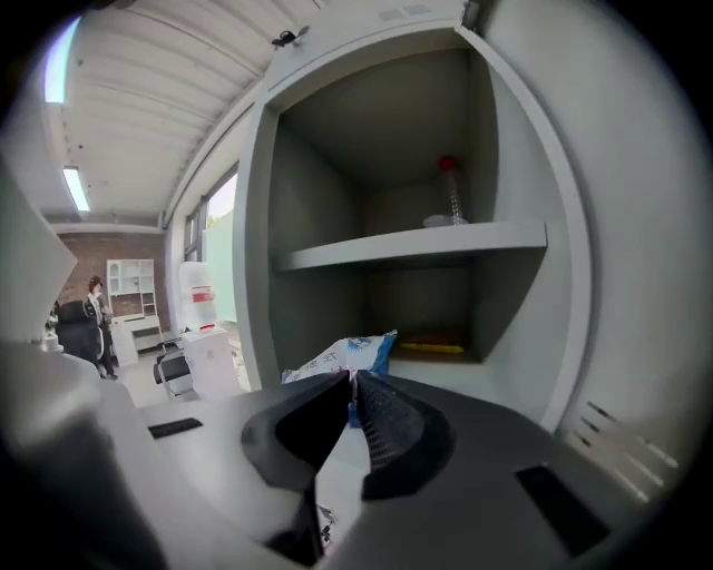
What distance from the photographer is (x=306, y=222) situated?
260 mm

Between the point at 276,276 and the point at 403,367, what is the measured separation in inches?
10.66

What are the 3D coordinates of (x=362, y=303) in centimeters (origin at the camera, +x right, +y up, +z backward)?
(1.7, -4.6, -47.9)

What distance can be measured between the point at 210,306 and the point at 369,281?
110.5cm

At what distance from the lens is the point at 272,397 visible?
63 mm

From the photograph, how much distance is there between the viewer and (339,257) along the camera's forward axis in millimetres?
166

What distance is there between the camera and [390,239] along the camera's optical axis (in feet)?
0.466

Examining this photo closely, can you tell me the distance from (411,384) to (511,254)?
19.3cm

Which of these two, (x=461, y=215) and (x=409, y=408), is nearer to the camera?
(x=409, y=408)

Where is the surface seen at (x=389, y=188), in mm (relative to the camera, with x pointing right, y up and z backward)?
(91, 274, -425)

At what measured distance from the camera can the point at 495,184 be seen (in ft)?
0.543

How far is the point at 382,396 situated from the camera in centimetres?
7.7

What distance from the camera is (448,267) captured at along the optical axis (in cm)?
41.4

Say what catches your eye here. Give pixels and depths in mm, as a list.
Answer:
- shelf (412, 246): 135 mm
- packet (349, 356): 133 mm
- small bottle (450, 195): 315 mm

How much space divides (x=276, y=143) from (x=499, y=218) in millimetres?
325

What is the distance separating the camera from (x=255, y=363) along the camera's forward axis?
6.02 inches

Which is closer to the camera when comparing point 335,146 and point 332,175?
point 335,146

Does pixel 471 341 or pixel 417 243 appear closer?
pixel 417 243
